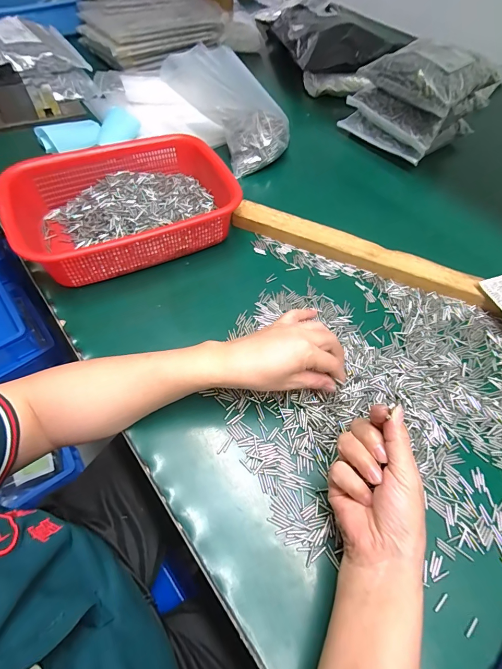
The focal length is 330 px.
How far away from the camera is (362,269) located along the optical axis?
47.9 cm

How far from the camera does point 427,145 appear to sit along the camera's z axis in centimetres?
59.1

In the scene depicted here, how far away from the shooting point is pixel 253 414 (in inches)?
14.23

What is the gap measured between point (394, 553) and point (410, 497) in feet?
0.132

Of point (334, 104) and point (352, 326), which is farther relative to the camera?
point (334, 104)

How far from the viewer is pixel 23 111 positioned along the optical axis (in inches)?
25.16

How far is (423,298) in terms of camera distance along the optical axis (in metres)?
0.451

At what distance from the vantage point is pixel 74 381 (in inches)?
12.22

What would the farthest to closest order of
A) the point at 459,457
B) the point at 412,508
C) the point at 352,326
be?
the point at 352,326 → the point at 459,457 → the point at 412,508

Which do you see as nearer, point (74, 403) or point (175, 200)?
point (74, 403)

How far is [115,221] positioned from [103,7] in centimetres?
67.7

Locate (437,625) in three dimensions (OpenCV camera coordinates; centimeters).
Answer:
(15.4, 24.0, 26.8)

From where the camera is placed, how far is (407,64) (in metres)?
0.571

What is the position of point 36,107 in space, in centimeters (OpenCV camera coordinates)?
(-40.5, -42.8, 64.4)

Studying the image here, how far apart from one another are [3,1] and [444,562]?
4.512 feet

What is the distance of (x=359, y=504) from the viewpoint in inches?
10.31

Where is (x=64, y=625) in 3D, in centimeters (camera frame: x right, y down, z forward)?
(-10.6, 16.7, 19.1)

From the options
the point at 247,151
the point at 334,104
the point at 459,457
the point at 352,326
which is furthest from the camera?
the point at 334,104

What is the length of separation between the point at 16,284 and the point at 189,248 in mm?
924

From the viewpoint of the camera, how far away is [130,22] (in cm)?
77.1

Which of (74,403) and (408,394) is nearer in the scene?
(74,403)

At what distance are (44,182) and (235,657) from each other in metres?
0.666

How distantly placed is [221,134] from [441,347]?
559 millimetres
